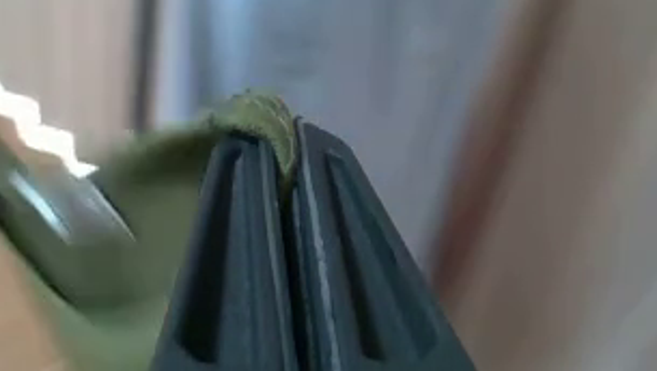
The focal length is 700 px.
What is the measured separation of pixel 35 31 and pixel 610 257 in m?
0.89

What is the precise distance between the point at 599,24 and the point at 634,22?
2.6 cm

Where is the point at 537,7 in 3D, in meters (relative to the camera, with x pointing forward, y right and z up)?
(0.645, 0.182, 0.157)

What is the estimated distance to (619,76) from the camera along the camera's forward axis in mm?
631

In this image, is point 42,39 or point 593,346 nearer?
point 593,346

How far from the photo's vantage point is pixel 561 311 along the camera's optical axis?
2.478 ft

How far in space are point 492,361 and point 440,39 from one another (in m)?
0.37

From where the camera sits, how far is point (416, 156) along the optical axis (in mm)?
772

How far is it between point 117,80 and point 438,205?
0.51m

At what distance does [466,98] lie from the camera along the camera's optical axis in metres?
0.72

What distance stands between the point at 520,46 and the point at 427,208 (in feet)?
0.68

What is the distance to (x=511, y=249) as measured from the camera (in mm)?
757

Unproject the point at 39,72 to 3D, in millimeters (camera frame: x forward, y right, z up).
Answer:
(1122, -486, 191)

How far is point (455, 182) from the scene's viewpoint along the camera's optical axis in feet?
2.50

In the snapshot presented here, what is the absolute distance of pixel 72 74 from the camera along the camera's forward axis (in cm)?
106.4

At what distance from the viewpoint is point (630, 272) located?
695 mm

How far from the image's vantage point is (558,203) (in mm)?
708

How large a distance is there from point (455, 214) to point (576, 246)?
125 mm

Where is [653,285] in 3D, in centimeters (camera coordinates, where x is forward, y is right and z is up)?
(68.7, 29.5, -9.2)
